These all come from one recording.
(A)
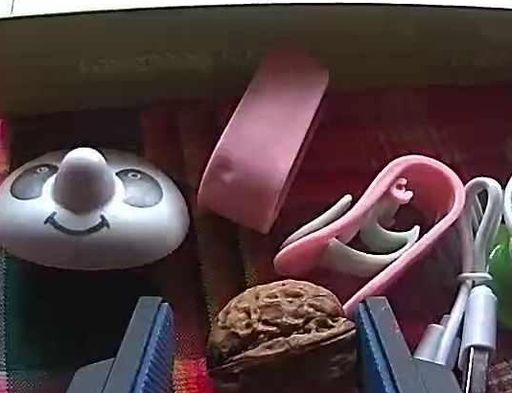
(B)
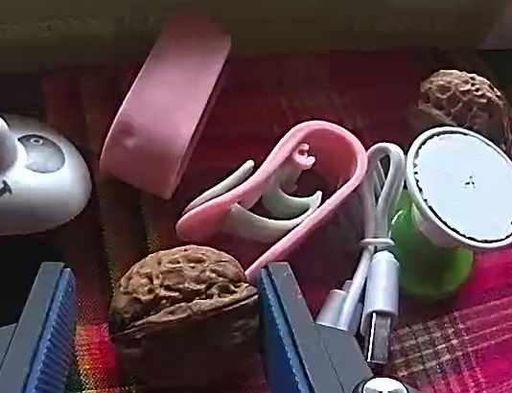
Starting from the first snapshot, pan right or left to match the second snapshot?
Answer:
right
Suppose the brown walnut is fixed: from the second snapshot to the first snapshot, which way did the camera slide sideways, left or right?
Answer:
left
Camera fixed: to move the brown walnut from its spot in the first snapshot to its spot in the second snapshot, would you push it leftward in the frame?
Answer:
yes
